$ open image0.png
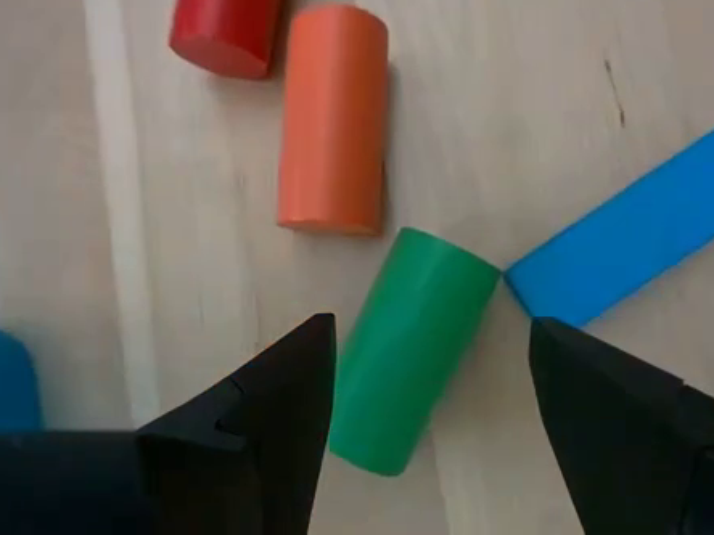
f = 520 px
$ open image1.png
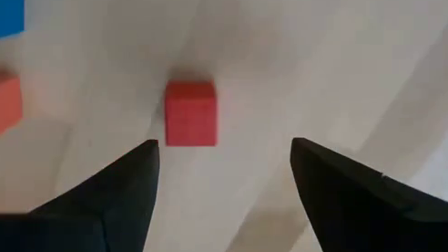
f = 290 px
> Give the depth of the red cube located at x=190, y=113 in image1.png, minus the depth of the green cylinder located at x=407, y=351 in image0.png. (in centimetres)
3.1 centimetres
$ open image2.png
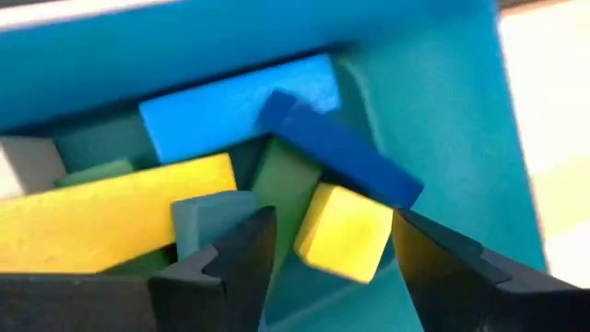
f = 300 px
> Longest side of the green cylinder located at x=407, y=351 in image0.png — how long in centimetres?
roughly 6.1 centimetres
